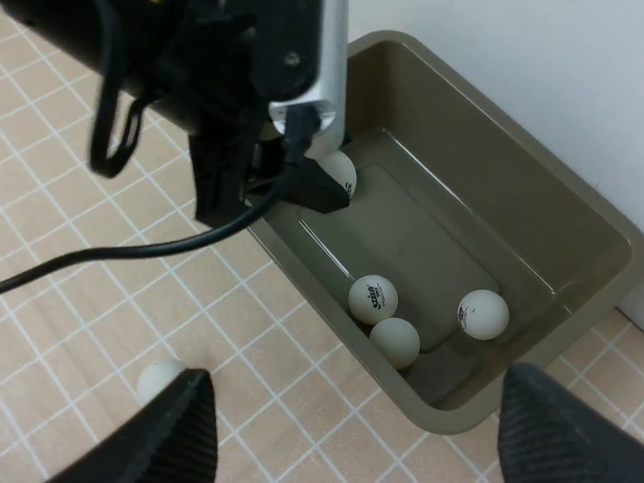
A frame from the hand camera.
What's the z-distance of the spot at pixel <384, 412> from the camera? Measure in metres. Roughly 0.463 meters
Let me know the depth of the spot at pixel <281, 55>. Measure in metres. Roughly 0.257 meters
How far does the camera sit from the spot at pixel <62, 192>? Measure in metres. Roughly 0.555 meters
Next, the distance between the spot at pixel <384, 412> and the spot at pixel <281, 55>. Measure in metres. Roughly 0.300 meters
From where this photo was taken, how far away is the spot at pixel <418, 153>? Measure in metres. Roughly 0.578 meters
